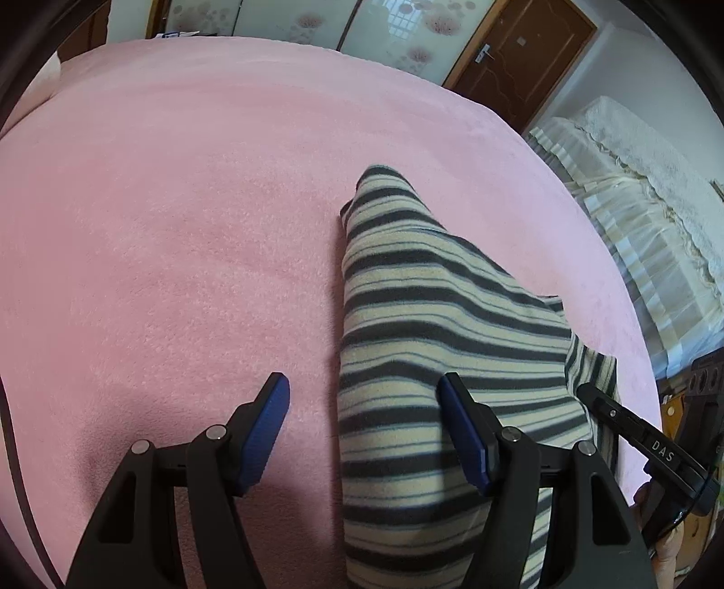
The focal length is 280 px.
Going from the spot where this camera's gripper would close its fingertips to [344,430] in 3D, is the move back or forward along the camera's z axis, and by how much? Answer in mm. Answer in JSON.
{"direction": "back", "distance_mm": 28}

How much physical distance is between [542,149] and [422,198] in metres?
1.582

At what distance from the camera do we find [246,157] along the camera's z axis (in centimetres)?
20.1

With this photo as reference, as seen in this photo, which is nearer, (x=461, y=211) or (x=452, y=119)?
(x=461, y=211)

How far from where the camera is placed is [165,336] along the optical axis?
0.111 metres

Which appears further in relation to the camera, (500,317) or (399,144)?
(399,144)

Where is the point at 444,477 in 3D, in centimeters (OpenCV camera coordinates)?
(3.0, 6.1, 8.4)

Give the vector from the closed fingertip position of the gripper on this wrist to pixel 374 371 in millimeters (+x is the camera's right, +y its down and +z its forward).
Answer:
(6, -10, -25)

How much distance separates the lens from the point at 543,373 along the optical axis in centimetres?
16.4

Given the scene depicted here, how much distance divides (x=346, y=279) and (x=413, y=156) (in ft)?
0.817

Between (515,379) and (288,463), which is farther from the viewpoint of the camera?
(515,379)

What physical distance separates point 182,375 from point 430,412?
4.23 inches

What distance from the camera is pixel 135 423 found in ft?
0.280

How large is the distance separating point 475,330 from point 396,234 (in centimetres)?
6.7

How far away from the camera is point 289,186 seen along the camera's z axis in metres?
0.195

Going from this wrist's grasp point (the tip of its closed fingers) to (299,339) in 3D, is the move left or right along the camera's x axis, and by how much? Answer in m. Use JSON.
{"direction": "left", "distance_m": 0.030}

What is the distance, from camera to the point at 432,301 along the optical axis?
4.82 inches

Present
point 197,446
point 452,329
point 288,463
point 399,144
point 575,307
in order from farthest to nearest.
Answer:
point 399,144 > point 575,307 > point 452,329 > point 288,463 > point 197,446

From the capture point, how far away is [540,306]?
0.191 meters

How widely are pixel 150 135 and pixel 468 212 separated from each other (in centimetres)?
35.0

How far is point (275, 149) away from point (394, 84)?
0.626 metres

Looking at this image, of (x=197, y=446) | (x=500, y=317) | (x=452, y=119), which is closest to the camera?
(x=197, y=446)

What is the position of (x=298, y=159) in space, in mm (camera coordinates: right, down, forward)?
(-56, -132, 220)

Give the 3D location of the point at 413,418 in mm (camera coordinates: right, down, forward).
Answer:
(19, 40, 93)

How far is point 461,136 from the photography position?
0.460 metres

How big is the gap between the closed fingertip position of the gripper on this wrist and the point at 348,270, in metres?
0.054

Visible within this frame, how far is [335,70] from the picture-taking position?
20.39 inches
